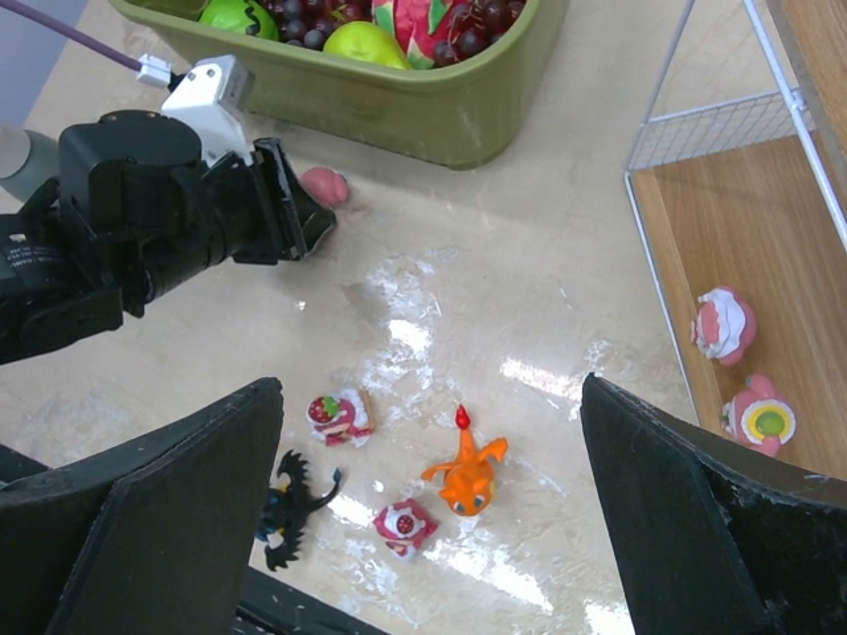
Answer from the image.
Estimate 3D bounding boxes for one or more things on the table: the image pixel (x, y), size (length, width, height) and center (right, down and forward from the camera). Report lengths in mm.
1. orange toy figure: [469, 488], [69, 55, 58], [38, 118, 419] mm

